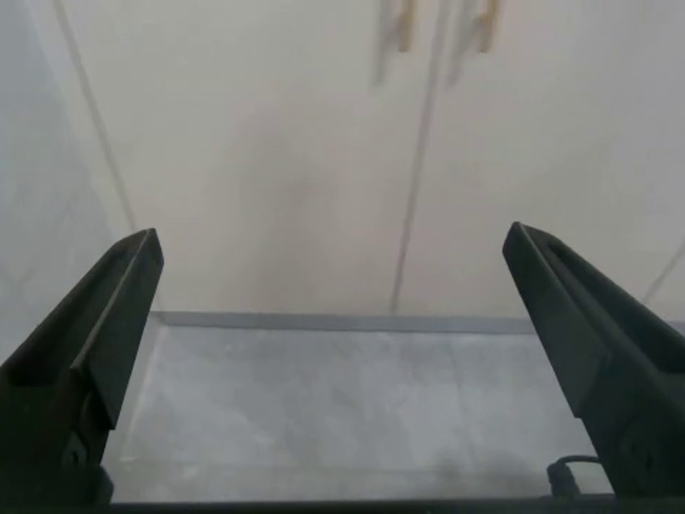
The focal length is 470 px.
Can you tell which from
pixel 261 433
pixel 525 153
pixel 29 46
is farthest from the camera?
pixel 261 433

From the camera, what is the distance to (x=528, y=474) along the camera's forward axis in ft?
2.32

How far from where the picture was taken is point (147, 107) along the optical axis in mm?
502

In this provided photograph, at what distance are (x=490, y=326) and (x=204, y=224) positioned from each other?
0.54 meters

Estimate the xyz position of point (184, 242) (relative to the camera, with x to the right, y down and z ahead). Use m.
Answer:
(-0.224, -0.021, 0.636)

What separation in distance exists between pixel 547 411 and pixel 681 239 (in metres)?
0.33

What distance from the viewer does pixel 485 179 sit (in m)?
0.60

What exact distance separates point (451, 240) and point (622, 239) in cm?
24.4

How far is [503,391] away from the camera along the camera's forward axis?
80.0 cm

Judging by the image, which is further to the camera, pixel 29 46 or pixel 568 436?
pixel 568 436

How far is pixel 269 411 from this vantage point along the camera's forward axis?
0.74 meters

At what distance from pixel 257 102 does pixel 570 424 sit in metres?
0.69

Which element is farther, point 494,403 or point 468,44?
point 494,403

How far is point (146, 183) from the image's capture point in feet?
1.86

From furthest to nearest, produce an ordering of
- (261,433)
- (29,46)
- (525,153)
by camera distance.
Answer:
(261,433) > (525,153) > (29,46)

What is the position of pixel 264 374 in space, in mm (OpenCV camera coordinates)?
(-135, 201, 779)

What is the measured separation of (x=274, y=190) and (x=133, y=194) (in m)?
0.18

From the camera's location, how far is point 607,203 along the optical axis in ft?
2.11

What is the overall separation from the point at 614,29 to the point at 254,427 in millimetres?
688

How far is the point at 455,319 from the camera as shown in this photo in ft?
2.79

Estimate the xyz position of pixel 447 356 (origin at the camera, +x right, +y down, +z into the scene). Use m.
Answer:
(0.182, 0.176, 0.838)

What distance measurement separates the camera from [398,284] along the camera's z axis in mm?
725

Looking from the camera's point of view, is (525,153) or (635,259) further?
(635,259)
